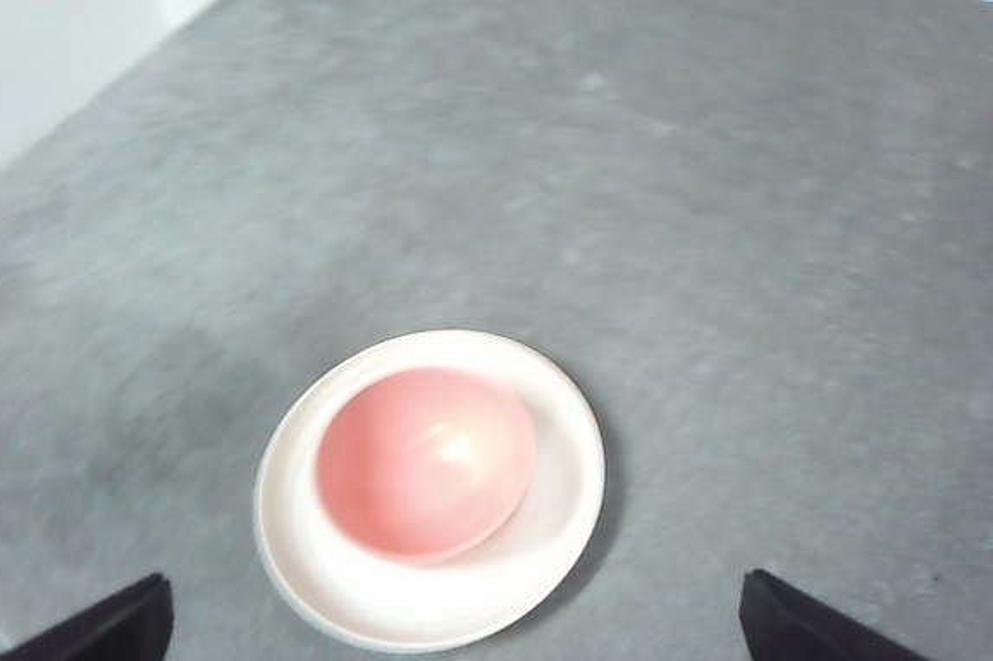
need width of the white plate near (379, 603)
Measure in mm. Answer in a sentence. The breadth of the white plate near (379, 603) is about 204 mm.
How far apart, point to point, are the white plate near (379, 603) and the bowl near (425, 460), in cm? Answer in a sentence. Taking depth into account, the white plate near (379, 603) and the bowl near (425, 460) are 8.6 cm apart.
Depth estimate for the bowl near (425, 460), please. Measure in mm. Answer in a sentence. Measured from the camera, the bowl near (425, 460) is 455 mm away.
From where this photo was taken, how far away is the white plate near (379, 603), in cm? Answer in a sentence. The range from the camera to the white plate near (379, 603) is 42.1 cm.
